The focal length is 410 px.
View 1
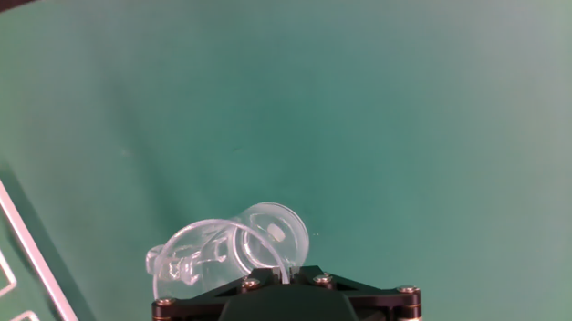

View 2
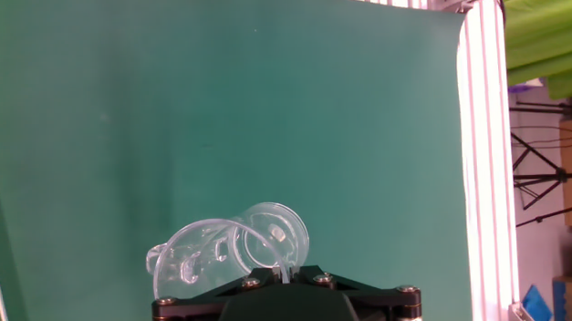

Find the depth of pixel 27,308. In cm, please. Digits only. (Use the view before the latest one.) 38.0
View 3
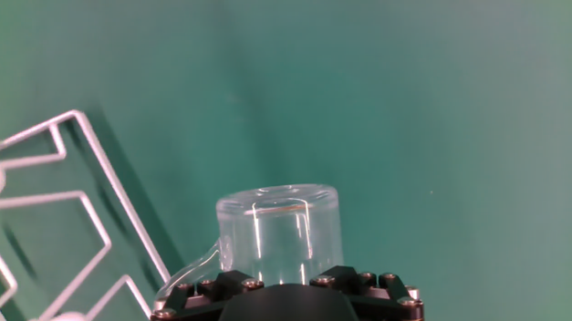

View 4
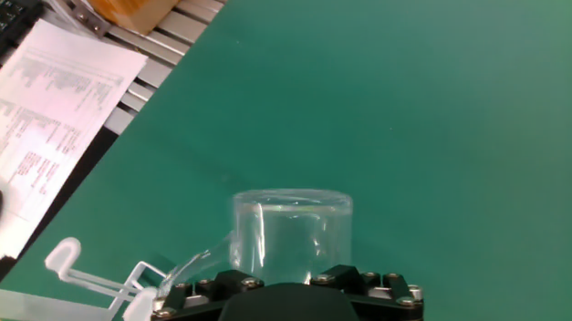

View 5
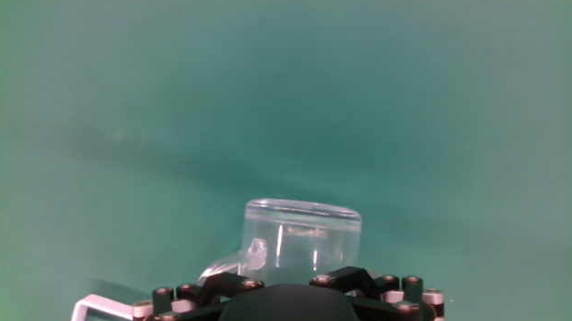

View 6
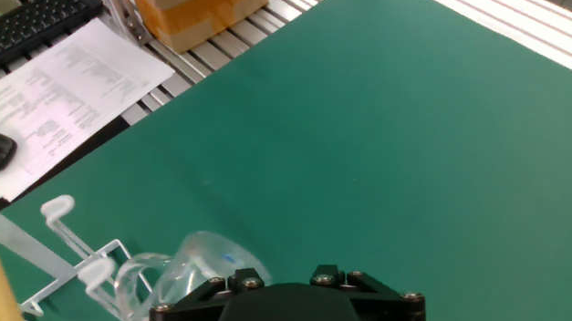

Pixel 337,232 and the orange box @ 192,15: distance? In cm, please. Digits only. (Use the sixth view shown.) 40.8
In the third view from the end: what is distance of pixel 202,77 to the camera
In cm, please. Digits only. 52.9
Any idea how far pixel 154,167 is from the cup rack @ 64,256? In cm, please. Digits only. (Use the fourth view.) 20.5
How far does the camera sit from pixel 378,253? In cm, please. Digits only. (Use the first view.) 40.7
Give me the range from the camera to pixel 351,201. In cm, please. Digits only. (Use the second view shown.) 54.5
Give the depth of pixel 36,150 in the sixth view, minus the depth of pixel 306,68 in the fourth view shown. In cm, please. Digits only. 9.0
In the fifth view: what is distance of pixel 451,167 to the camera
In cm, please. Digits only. 27.9
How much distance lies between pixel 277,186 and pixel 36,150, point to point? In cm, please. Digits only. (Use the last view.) 35.2
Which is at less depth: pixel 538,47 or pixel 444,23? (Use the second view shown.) pixel 444,23
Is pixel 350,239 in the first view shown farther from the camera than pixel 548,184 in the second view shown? No.
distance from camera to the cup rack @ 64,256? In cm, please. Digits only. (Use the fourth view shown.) 29.8
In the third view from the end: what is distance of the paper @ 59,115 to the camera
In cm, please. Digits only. 55.3
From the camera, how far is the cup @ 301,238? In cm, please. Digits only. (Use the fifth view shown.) 27.0
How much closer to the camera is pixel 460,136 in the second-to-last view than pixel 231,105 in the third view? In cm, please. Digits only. 6.3
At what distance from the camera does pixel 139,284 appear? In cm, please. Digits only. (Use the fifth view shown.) 30.9
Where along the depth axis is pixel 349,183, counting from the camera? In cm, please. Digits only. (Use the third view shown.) 35.8
